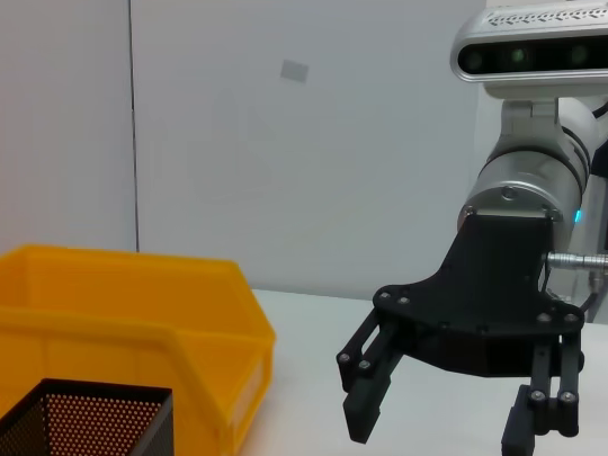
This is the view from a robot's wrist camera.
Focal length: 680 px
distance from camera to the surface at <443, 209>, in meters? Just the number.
0.781

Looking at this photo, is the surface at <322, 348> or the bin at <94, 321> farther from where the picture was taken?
surface at <322, 348>

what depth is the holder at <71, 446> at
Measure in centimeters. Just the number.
36.3

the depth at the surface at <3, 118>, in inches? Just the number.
23.1

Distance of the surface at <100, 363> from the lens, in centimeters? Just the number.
41.9

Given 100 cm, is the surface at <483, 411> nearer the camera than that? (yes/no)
Yes.

